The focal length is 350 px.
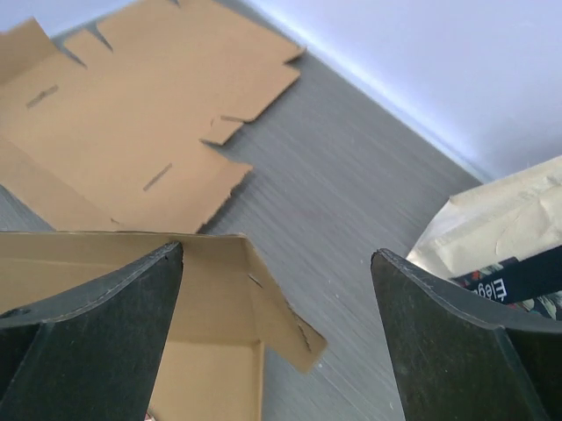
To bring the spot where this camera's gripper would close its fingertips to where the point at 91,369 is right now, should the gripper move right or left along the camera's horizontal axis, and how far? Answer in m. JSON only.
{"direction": "left", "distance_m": 0.041}

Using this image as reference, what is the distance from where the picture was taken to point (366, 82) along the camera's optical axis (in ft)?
2.156

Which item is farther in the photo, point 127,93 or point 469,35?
point 127,93

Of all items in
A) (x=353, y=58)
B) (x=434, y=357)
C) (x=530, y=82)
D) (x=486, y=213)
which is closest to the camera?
(x=434, y=357)

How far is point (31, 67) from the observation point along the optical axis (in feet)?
1.926

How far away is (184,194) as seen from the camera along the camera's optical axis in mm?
506

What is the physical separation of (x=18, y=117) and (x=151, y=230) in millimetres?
301

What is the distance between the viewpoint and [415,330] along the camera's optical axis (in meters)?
0.100

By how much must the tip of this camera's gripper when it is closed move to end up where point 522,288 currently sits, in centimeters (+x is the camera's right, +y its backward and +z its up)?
(24.1, -18.8, -5.9)

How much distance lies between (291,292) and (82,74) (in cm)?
51.9

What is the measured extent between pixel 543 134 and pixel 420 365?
0.553 meters

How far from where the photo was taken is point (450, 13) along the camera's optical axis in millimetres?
491

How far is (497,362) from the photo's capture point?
2.46 inches

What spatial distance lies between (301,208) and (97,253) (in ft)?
1.206

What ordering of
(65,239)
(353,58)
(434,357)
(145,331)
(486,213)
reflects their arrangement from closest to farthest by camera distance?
(434,357), (145,331), (65,239), (486,213), (353,58)

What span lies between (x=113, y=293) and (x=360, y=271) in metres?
0.427

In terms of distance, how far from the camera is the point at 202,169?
1.734ft

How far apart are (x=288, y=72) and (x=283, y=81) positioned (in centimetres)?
2.7

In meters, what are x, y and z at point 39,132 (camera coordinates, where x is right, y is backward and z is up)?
(-0.377, -0.529, 0.120)

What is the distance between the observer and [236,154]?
55.0 centimetres

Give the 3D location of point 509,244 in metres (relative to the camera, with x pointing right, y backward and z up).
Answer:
(0.231, -0.346, -0.035)

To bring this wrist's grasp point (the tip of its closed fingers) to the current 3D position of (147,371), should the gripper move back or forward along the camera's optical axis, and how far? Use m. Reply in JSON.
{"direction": "back", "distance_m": 0.038}

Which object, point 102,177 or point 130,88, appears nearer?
point 102,177

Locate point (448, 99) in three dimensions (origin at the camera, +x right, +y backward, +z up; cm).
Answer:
(27.9, -57.4, 18.6)

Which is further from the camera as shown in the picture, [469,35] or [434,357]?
[469,35]

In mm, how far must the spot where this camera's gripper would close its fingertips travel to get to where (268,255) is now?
334

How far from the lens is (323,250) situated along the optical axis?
491 millimetres
